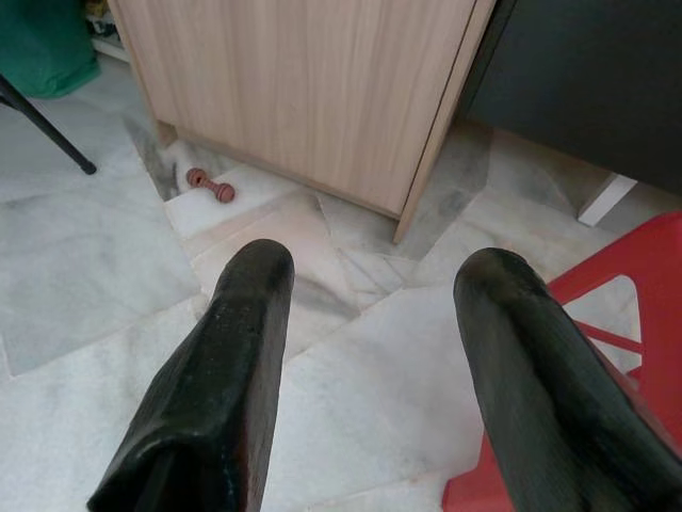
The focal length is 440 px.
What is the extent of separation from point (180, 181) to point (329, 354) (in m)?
0.500

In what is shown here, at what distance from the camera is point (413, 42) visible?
552 mm

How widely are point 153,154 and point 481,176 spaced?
30.15 inches

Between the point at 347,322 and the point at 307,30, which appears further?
the point at 347,322

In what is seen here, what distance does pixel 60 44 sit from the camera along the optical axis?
0.986 metres

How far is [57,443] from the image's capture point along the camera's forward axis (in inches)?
25.70

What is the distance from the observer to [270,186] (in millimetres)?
963

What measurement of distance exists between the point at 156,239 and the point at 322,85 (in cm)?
45.2

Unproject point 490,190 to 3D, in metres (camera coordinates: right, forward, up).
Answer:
(0.350, 1.034, 0.152)

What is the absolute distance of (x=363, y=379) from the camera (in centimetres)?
75.3

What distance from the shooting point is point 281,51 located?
647 mm

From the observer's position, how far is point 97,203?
891 mm

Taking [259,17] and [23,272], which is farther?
[23,272]

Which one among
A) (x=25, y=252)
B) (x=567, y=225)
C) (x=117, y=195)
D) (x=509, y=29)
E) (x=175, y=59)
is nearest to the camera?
(x=509, y=29)

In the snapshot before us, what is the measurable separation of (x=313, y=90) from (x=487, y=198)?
52.5 centimetres

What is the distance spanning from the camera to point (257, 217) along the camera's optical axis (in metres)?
0.915

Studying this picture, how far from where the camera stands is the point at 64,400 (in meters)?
0.685

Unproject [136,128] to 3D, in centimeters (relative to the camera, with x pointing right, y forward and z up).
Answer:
(-48.3, 101.2, 29.3)

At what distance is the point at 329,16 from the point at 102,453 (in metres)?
0.709

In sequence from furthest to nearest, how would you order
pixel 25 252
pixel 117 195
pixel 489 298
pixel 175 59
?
pixel 117 195 > pixel 25 252 > pixel 175 59 > pixel 489 298

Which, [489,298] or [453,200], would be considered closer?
[489,298]

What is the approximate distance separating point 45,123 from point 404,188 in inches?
24.81

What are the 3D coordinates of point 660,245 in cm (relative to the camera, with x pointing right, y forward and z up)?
(31.3, 42.6, 0.8)
